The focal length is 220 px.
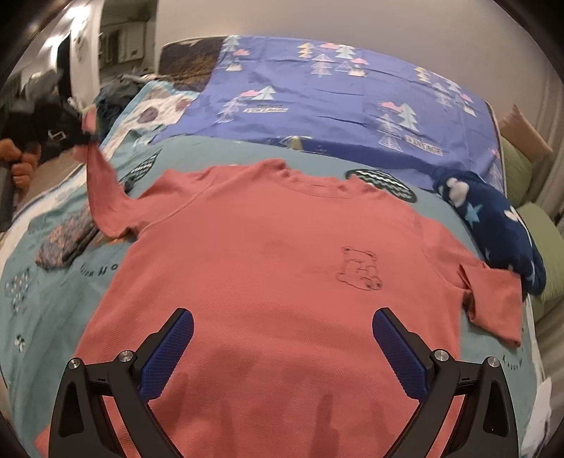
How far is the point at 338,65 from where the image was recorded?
2.326 ft

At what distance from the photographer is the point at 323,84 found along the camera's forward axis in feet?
2.333

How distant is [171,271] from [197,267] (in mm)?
27

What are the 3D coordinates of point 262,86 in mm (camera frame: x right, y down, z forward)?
(-92, -710, 763)

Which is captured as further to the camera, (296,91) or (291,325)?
(296,91)

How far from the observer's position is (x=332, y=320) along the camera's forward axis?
0.172 m

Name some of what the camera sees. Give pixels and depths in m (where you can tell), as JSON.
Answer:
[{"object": "navy starred cloth", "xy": [494, 226]}, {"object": "teal bed sheet", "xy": [46, 317]}, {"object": "salmon-pink T-shirt", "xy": [268, 268], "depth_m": 0.204}, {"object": "purple sheet", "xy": [335, 95], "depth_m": 0.683}, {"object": "sleeve", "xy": [102, 187]}]

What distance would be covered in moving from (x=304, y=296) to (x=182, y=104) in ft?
3.396

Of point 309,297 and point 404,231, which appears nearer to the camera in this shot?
point 309,297

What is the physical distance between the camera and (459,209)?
345 millimetres

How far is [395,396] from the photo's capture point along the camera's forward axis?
12.6 centimetres

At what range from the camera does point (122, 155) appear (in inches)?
23.01

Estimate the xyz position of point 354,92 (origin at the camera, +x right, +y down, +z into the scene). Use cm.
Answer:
(28.4, -62.2, 67.5)

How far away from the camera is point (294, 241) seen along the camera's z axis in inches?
9.14

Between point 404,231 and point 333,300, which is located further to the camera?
point 404,231

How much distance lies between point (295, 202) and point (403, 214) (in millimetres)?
160

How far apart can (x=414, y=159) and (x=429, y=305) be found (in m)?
0.581

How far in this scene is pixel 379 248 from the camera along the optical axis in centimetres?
23.8
